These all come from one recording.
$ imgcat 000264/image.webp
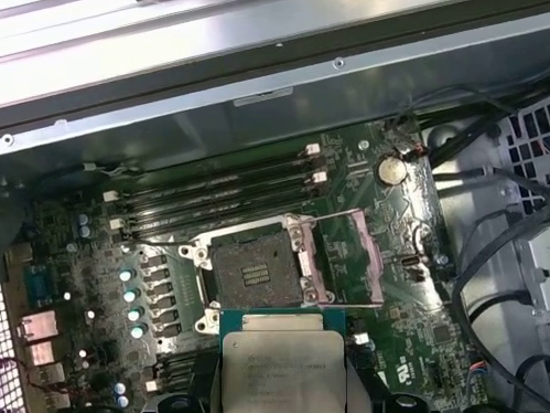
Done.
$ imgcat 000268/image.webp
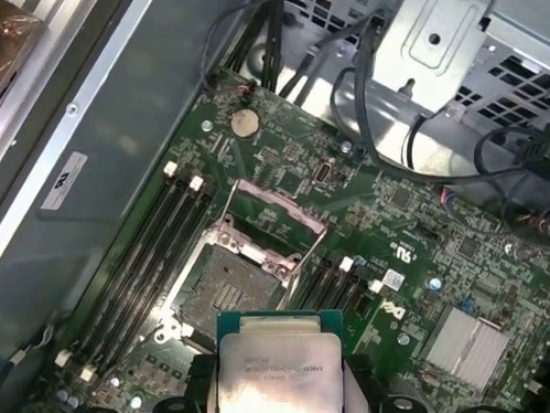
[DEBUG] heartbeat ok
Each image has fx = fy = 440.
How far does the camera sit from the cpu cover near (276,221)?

311 millimeters

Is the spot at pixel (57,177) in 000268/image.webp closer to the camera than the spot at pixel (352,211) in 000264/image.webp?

yes

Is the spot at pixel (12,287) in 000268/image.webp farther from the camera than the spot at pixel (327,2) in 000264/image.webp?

no

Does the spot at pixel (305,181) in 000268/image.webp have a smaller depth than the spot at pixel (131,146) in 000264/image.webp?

no

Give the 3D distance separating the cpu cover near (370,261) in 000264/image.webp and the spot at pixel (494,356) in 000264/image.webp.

120 millimeters

